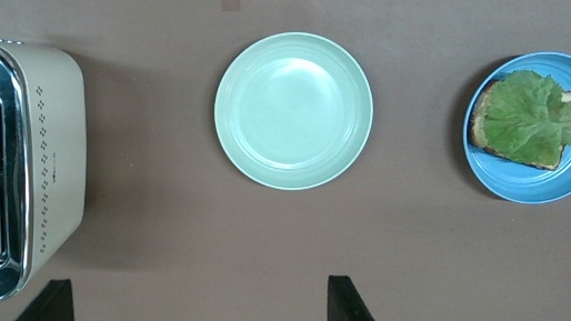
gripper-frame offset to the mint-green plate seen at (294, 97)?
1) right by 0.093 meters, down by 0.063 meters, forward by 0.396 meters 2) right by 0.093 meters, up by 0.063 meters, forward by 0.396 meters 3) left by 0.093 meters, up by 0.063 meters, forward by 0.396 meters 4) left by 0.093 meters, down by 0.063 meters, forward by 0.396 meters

2

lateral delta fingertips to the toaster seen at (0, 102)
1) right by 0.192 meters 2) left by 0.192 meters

2

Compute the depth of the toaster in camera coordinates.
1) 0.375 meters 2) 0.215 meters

1

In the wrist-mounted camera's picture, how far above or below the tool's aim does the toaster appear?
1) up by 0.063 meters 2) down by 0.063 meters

1

